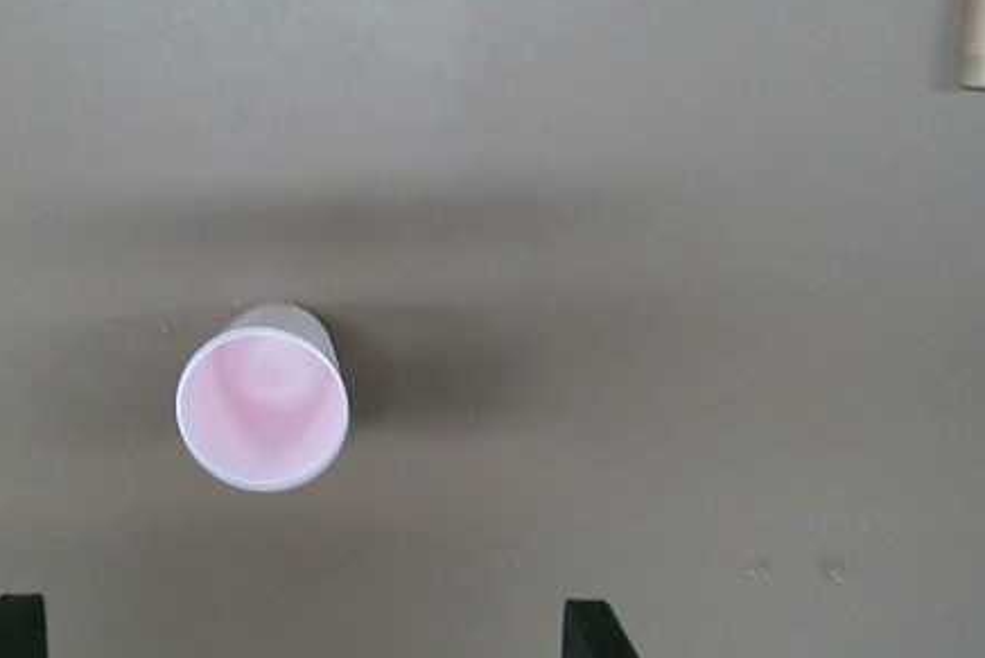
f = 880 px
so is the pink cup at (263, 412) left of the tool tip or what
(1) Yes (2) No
1
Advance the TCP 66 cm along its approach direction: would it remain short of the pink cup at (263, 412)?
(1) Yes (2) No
2
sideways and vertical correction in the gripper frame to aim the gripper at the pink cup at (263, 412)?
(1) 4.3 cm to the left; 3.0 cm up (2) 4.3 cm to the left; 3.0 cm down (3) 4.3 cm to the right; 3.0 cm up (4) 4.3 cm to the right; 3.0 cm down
2
